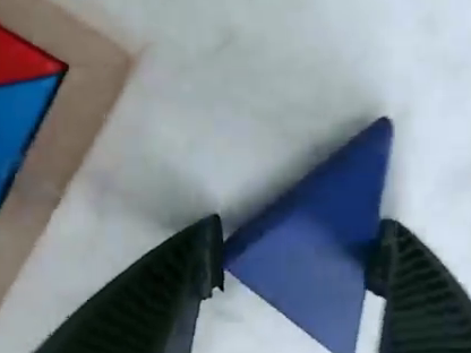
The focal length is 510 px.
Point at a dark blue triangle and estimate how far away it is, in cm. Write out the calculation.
Location: (297, 255)
Endpoints: (251, 219), (370, 241)
Apparent span = √((370 − 251)² + (241 − 219)²) = 121 px
Real span ≈ 2.7 cm
Distance = focal length × real span ÷ apparent span = 510 × 2.7 ÷ 121 = 11.4 cm
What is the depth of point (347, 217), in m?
0.109
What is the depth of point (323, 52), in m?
0.097
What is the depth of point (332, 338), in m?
0.124
